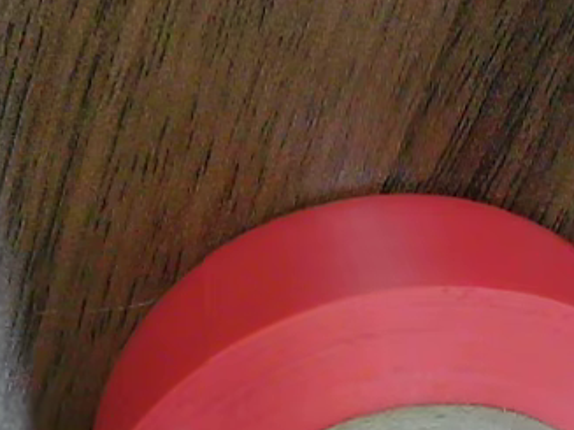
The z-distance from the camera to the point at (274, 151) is 11.0 centimeters.
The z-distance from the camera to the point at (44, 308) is 11.4 centimeters.
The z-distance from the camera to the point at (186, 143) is 10.8 centimeters.
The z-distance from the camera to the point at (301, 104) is 10.8 centimeters.
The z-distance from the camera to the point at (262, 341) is 9.1 centimeters.
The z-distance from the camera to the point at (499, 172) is 11.6 centimeters.
